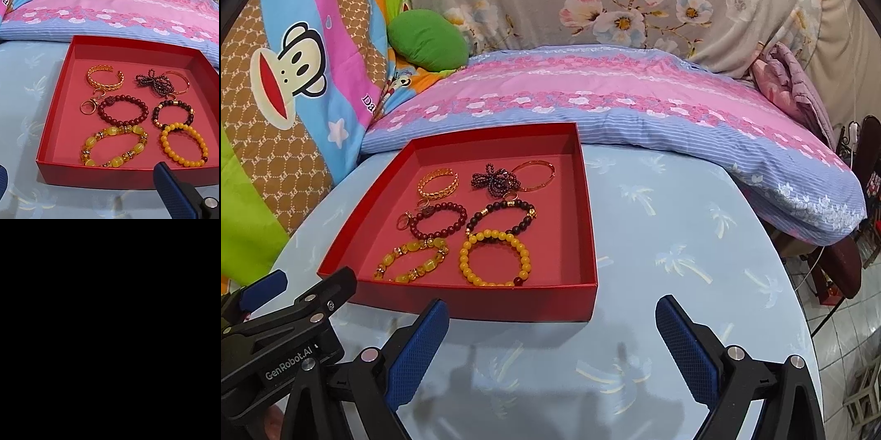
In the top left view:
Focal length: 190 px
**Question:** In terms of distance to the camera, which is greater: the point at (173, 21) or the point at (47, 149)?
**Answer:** the point at (173, 21)

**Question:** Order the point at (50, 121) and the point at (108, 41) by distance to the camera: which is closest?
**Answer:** the point at (50, 121)

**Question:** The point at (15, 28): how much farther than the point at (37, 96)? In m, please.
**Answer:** 0.103 m

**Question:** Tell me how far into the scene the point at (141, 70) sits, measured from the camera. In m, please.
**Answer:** 0.329 m

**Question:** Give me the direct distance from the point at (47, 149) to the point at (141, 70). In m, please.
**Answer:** 0.223 m

